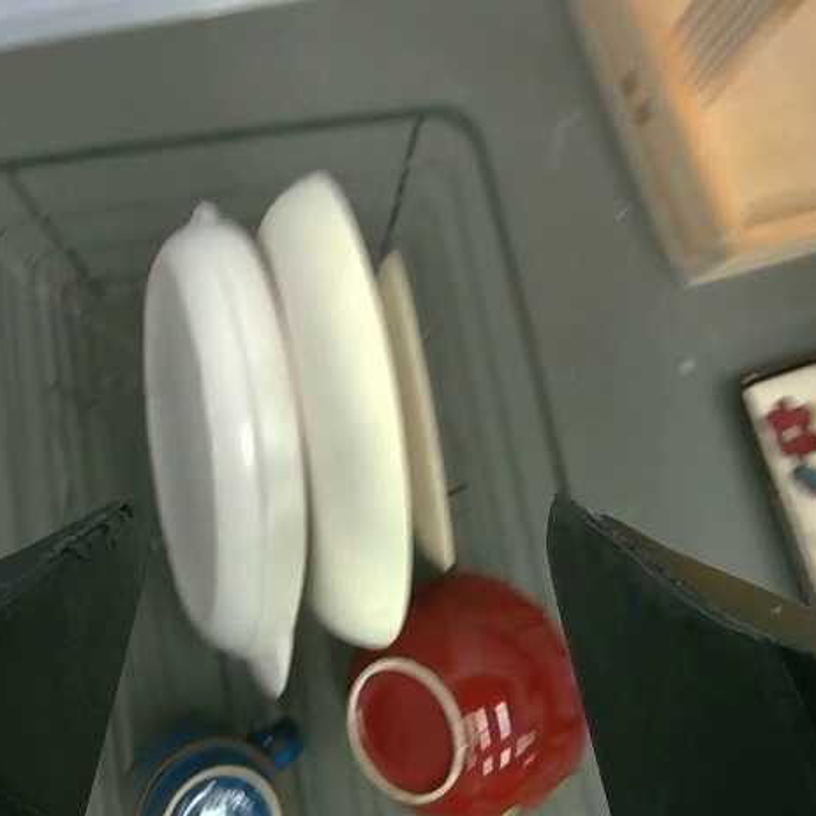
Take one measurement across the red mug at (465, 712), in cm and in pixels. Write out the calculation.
Actual size ≈ 10.1 cm
Edges: (395, 795), (548, 618)
Size in the image = √((548 - 395)² + (795 - 618)²) = 234 px
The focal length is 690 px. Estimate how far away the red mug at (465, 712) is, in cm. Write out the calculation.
Distance from the camera = focal length × actual size / size in the image = 690 × 10.1 / 234 = 29.8 cm
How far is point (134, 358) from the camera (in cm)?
41.1
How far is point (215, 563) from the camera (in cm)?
24.4
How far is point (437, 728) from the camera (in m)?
0.288
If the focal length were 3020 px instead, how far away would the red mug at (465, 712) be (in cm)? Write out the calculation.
Distance from the camera = focal length × actual size / size in the image = 3020 × 10.1 / 234 = 130.4 cm
